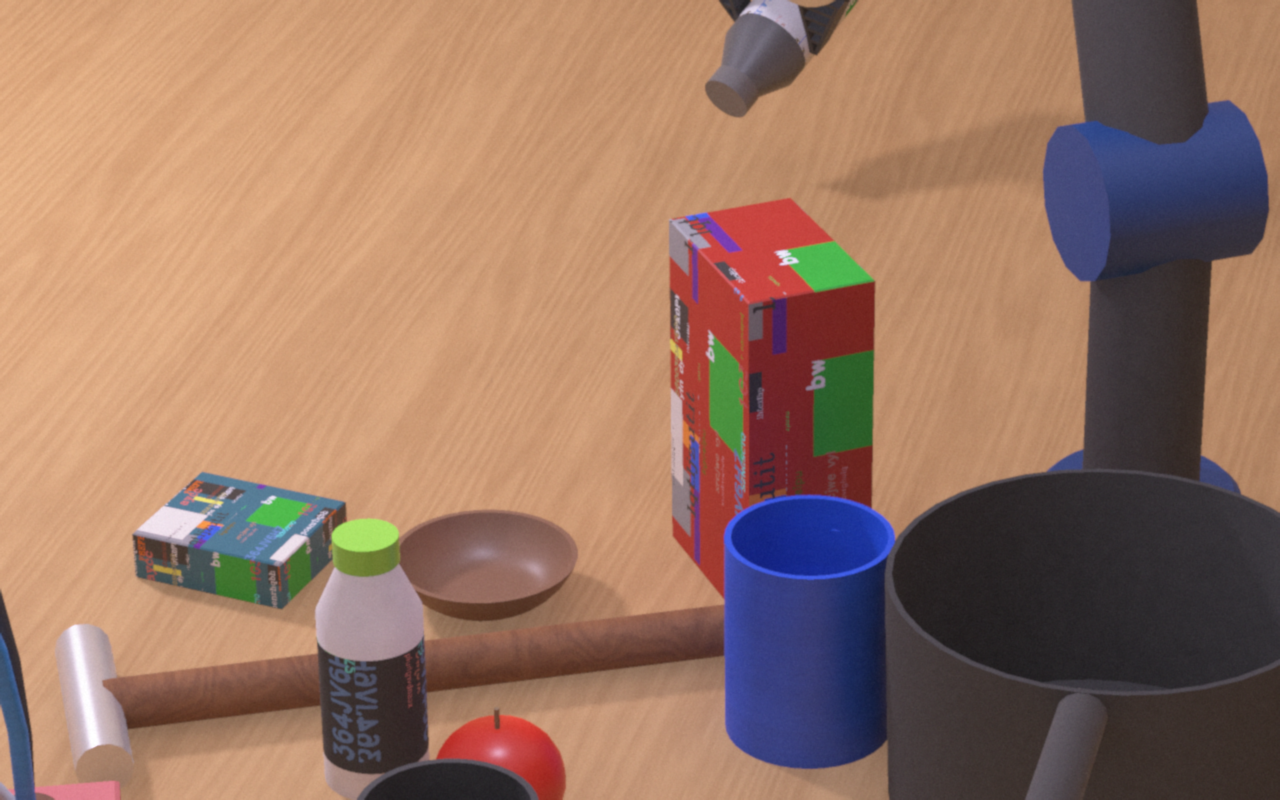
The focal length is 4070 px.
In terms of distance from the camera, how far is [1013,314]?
229.6cm

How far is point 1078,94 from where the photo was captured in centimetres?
257.1

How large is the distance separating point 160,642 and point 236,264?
0.426 meters

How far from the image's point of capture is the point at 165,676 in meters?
1.913

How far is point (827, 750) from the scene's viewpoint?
1877 mm

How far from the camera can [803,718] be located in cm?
186.9

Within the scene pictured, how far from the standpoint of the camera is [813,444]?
77.05 inches

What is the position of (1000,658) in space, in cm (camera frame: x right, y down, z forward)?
(17.0, 12.2, 192.5)

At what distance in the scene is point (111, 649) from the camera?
6.418 feet

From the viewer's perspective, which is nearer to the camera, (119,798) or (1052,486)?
(119,798)

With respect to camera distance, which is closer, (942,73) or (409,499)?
(409,499)

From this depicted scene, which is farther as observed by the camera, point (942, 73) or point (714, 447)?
point (942, 73)

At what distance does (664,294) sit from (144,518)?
14.61 inches

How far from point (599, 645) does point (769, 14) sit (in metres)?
0.594

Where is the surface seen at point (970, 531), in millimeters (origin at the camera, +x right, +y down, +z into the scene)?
(153, 61, 1884)

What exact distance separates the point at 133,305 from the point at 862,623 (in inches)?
24.73

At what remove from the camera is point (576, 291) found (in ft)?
7.643

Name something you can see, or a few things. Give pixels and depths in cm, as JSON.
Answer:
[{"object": "mug", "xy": [806, 631], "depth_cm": 184.7}, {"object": "bowl", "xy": [486, 563], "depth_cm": 204.4}]
